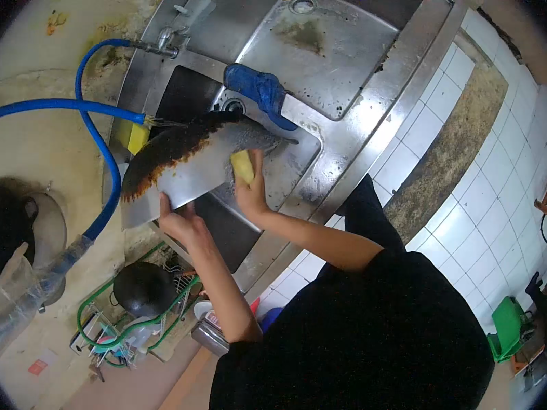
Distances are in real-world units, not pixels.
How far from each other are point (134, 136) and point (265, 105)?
1.530ft

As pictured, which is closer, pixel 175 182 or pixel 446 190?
pixel 175 182

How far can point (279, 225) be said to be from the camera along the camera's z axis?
36.5 centimetres

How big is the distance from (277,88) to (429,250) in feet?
4.68

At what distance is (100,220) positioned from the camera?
218 millimetres

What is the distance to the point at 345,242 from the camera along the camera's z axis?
338 mm

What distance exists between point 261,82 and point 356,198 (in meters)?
0.43

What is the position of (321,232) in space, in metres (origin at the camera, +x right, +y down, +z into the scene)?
(0.082, 0.047, 0.353)

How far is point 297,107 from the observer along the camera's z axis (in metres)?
0.43

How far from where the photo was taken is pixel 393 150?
3.501 ft

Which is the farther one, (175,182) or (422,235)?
(422,235)

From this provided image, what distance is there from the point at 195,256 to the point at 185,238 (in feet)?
0.12

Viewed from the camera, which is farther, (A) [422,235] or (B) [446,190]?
(A) [422,235]

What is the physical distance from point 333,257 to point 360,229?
275 millimetres

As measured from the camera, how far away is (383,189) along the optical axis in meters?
1.17

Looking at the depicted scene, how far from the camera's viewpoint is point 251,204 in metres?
0.38

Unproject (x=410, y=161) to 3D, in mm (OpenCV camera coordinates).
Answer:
(834, -273, 1064)

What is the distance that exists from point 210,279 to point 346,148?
1.247 feet

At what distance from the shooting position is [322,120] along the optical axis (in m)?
0.42

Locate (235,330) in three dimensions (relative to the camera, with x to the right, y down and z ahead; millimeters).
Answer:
(-71, 235, 341)

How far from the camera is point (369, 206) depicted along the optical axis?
0.56 metres

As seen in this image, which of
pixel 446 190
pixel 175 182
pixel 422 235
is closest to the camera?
pixel 175 182

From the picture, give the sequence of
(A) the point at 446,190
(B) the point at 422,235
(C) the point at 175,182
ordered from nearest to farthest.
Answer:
(C) the point at 175,182 < (A) the point at 446,190 < (B) the point at 422,235
